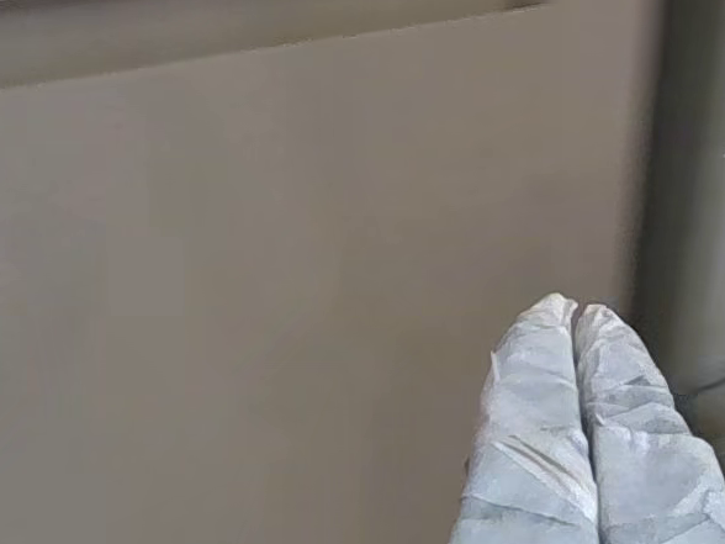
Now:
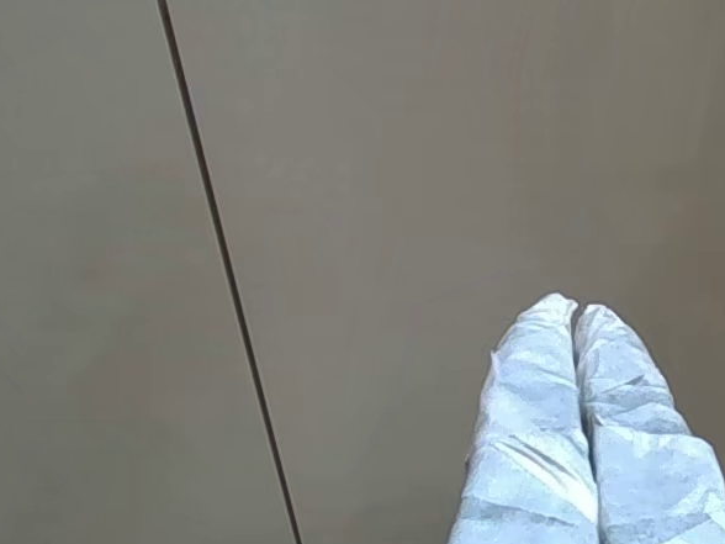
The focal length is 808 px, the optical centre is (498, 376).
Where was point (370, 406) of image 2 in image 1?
[250, 441]
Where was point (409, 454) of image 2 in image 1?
[298, 487]
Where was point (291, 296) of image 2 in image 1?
[152, 334]
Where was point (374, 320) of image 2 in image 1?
[243, 354]
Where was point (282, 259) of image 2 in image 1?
[138, 297]
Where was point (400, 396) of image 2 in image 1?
[280, 430]
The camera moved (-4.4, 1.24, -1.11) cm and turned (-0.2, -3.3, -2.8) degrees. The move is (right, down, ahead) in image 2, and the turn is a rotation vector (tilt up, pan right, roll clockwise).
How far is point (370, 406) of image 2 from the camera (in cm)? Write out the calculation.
Same point in image 1: (250, 441)
Lens distortion: small
Corrected for the turn = (250, 441) rotated by (0.2, 3.3, 2.8) degrees = (297, 426)
Disparity in x = 297 − 370 = -73 px
Pixels from centre = 297 − 498 = -201 px
Depth = (focal length × move right − pixels from centre × move ahead) / disparity = (808 × (-4.4) − (-201) × (-1.11)) / (-73) = (-3555.2 − 223.11) / (-73) = -3778.31 / (-73) = 51.8 cm
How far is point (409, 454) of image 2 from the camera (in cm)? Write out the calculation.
Same point in image 1: (298, 487)
Lens distortion: small
Corrected for the turn = (298, 487) rotated by (0.2, 3.3, 2.8) degrees = (342, 474)
Disparity in x = 342 − 409 = -67 px
Pixels from centre = 342 − 498 = -156 px
Depth = (focal length × move right − pixels from centre × move ahead) / disparity = (808 × (-4.4) − (-156) × (-1.11)) / (-67) = (-3555.2 − 173.16) / (-67) = -3728.36 / (-67) = 55.6 cm
